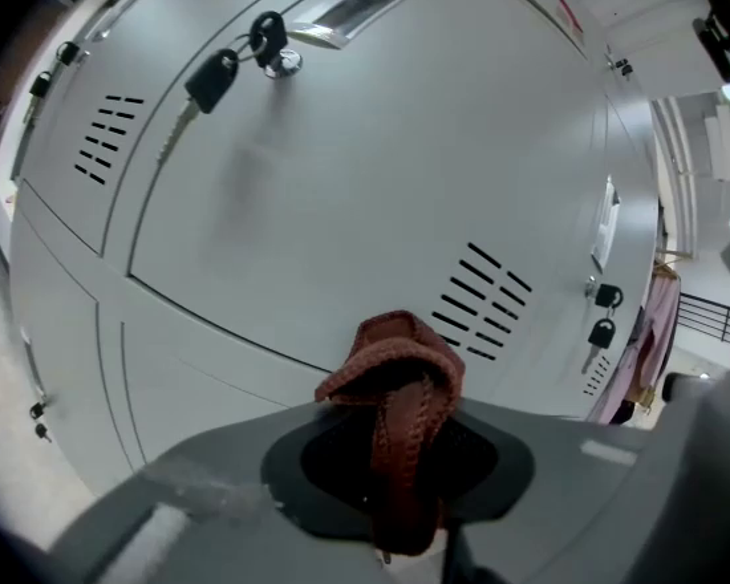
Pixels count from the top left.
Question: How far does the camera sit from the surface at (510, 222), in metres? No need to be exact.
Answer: I'd estimate 0.10m.

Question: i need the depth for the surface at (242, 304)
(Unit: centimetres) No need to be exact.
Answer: I'd say 10cm.

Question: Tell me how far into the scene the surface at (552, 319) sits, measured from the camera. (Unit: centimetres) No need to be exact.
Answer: It's roughly 12cm from the lens.

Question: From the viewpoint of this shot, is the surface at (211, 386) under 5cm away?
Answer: no

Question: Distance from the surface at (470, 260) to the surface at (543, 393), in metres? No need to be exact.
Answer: The distance is about 0.18m.

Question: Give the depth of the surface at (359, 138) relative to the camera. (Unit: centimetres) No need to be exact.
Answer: Its depth is about 9cm.

